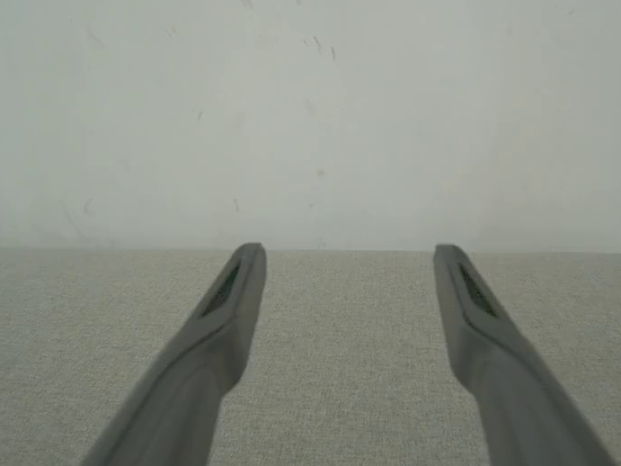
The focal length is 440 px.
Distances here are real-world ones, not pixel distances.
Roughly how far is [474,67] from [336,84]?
16.6 cm

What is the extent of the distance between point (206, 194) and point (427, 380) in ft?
1.373

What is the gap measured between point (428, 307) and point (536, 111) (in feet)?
1.008

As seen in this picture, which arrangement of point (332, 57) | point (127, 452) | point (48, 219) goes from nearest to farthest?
point (127, 452)
point (332, 57)
point (48, 219)

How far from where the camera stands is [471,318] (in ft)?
0.272

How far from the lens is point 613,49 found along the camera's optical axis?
48.3 centimetres

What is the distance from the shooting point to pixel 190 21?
542 mm

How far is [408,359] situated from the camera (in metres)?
0.321

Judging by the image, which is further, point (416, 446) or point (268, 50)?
point (268, 50)

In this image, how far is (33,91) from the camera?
1.967 ft

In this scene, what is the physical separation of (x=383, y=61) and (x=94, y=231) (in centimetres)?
46.4

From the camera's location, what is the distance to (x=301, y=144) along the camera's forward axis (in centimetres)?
57.7

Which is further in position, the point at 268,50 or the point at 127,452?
the point at 268,50

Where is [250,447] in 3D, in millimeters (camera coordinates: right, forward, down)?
(-34, 259, 124)

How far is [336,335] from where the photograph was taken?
35.8 cm

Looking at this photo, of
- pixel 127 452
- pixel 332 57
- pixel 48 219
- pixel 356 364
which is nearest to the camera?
pixel 127 452

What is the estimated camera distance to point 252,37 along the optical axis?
53.9 centimetres

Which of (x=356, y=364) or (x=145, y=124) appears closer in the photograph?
(x=356, y=364)

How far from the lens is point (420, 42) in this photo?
0.513m

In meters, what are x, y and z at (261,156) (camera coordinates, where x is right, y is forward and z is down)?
(-0.063, 0.589, -0.101)

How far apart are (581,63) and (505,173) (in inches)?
6.01

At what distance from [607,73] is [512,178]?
0.163m

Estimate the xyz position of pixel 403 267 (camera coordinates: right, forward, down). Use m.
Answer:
(0.098, 0.461, 0.036)
